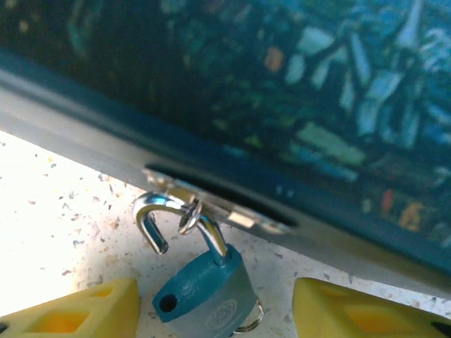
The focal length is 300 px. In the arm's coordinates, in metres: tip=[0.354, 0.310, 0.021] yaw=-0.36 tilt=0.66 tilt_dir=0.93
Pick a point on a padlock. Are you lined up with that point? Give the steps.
Padlock: at (206, 300)
Where the gripper would land, going straight down: (215, 292)
Offset right in the picture ≈ -0.007 m
Offset up in the picture ≈ 0.003 m
Picture right, in the arm's axes = (cos(yaw), sin(yaw)) = (cos(-0.36), sin(-0.36)) = (0.936, -0.352)
Picture up, in the arm's axes = (-sin(yaw), cos(yaw)) = (0.352, 0.936)
Move = offset right × picture right + offset up × picture up = -0.007 × (0.936, -0.352) + 0.003 × (0.352, 0.936) = (-0.005, 0.005) m
Target = tip + move = (0.354, 0.310) + (-0.005, 0.005) = (0.349, 0.315) m
Length of the move = √((-0.005)² + 0.005²) = 0.007 m
Lined up (within 0.02 m)? 0.007 < 0.02, so yes
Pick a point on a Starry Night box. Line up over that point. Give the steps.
Starry Night box: at (285, 67)
Where the gripper would land, going straight down: (215, 292)
Offset right in the picture ≈ -0.006 m (measured parallel to the ground, though from here the point appears right of the landing spot)
Offset up in the picture ≈ 0.036 m
Picture right, in the arm's axes = (cos(yaw), sin(yaw)) = (cos(-0.36), sin(-0.36)) = (0.936, -0.352)
Picture up, in the arm's axes = (-sin(yaw), cos(yaw)) = (0.352, 0.936)
Move = offset right × picture right + offset up × picture up = -0.006 × (0.936, -0.352) + 0.036 × (0.352, 0.936) = (0.007, 0.036) m
Target = tip + move = (0.354, 0.310) + (0.007, 0.036) = (0.361, 0.346) m
Length of the move = √(0.007² + 0.036²) = 0.037 m
Lined up already (within 0.02 m)? 0.037 ≥ 0.02, so no
